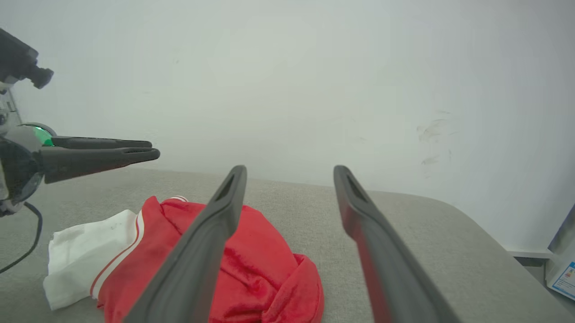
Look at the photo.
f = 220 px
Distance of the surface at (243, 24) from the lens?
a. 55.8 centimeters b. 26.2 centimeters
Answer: a
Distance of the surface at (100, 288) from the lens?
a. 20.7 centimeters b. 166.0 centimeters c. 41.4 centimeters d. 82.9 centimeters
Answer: a
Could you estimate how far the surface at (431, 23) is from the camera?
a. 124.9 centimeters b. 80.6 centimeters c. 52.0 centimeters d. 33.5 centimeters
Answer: c
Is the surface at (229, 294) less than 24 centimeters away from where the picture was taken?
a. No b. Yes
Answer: b
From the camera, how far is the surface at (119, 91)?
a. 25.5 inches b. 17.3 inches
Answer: a
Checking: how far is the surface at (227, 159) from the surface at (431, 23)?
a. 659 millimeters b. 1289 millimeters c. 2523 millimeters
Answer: a
